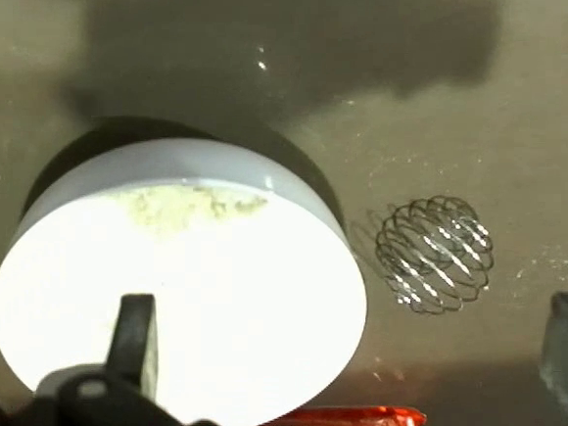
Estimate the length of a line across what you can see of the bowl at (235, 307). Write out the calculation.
True size ≈ 15.3 cm
Edges: (11, 241), (365, 315)
Size in the image = √((365 - 11)² + (315 - 241)²) = 362 px
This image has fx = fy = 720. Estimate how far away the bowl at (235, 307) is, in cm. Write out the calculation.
Depth = focal length · true size / size in the image = 720 · 15.3 / 362 = 30.4 cm
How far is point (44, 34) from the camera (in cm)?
29.9
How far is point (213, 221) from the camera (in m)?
0.282
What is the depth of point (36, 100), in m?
0.318
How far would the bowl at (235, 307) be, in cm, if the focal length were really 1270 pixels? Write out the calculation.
Depth = focal length · true size / size in the image = 1270 · 15.3 / 362 = 53.7 cm
